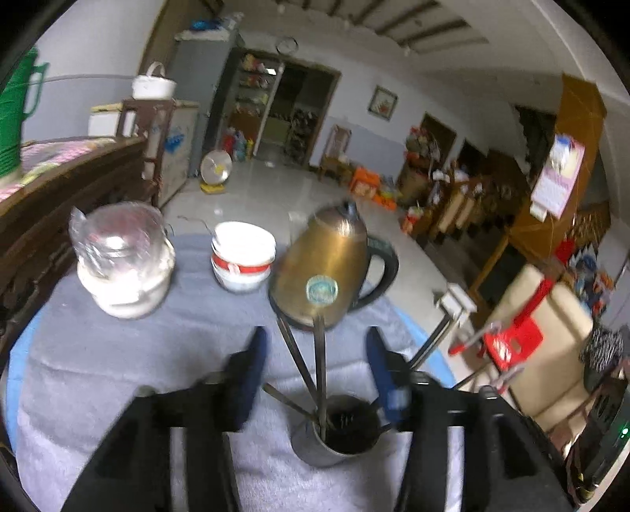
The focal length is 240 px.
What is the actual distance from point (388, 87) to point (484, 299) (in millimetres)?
3989

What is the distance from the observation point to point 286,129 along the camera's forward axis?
417.9 centimetres

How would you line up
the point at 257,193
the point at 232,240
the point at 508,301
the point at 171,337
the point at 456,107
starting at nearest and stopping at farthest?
the point at 171,337, the point at 232,240, the point at 508,301, the point at 257,193, the point at 456,107

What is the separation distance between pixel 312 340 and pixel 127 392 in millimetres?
327

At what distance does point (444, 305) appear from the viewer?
1.796 m

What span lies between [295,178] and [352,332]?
143.28 inches

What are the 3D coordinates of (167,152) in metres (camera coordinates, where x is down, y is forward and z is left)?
(-0.903, 1.446, 1.125)

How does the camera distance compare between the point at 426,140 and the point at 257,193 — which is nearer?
the point at 257,193

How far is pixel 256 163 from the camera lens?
12.365ft

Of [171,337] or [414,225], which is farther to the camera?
[414,225]

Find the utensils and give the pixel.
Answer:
(320, 362)

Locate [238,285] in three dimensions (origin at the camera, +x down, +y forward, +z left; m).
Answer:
(0.028, 0.435, 0.141)

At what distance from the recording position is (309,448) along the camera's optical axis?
220 mm

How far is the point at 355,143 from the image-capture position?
4.070 m

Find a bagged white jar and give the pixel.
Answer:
[124,260]

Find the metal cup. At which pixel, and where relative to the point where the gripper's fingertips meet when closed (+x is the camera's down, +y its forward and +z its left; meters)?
(339, 429), offset (0.143, 0.097, -0.028)

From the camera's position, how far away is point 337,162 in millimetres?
4033

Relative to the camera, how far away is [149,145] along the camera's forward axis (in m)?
1.034

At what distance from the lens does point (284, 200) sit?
273.4 cm

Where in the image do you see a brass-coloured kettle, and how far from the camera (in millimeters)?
(327, 271), 388 millimeters

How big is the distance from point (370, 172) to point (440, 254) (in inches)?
81.33
